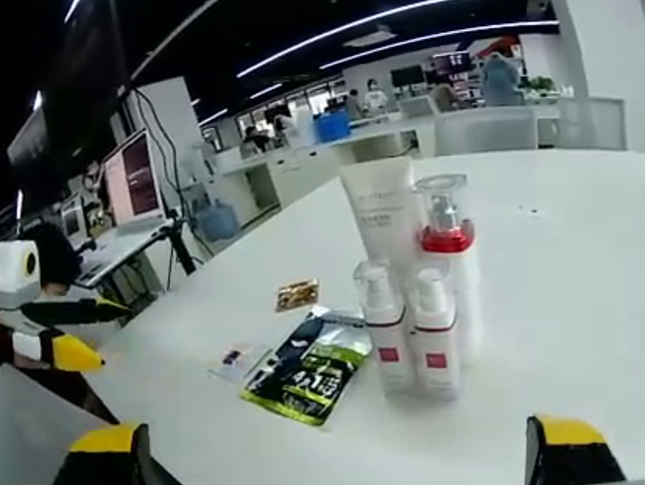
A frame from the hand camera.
**Question:** Compare the depth of point x=521, y=387 and point x=496, y=438; which is closer to the camera?
**Answer:** point x=496, y=438

**Question:** Compare the depth of point x=569, y=75 and point x=282, y=368; which is closer to the camera?
**Answer:** point x=282, y=368

**Question:** Compare the depth of point x=465, y=421 and point x=452, y=131; which is closer to the camera?
**Answer:** point x=465, y=421

**Question:** What's the camera depth reading for point x=595, y=141?
**Answer:** ~1228 millimetres

**Question:** Please compute the straight-line distance between point x=465, y=421 and point x=521, y=387.
**Answer:** ~57 millimetres

**Question:** How far would I have to move to get from point x=569, y=75 to point x=452, y=131 in a straight line?
**Answer:** ~4452 millimetres

